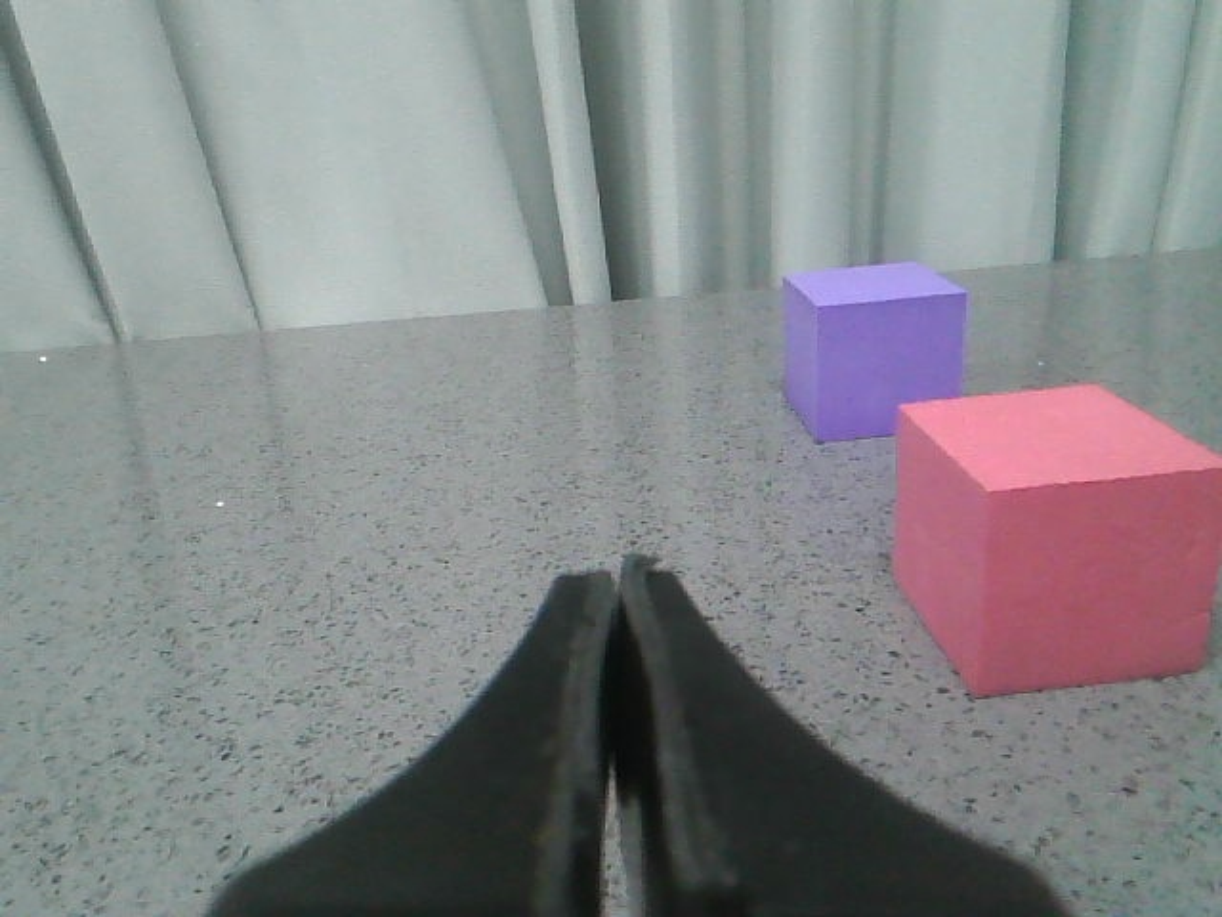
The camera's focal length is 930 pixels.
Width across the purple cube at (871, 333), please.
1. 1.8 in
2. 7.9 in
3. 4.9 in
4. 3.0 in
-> 4
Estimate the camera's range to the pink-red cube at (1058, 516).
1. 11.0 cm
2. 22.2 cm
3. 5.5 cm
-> 2
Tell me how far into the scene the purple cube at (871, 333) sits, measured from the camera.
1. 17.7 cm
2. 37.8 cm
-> 2
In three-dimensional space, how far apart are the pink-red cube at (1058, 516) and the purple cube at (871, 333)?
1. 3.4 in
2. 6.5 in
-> 2
